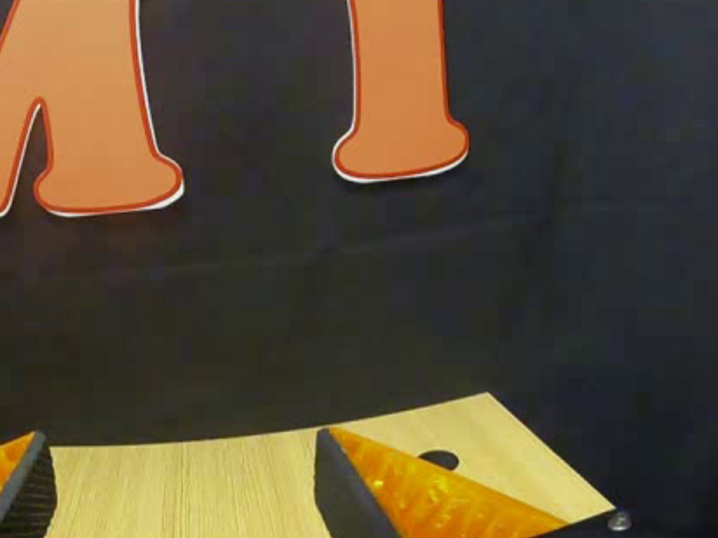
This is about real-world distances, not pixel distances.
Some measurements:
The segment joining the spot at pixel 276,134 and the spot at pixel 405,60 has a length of 172 millimetres.
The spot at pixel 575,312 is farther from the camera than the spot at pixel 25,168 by 314 millimetres.
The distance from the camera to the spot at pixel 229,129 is 532 millimetres.
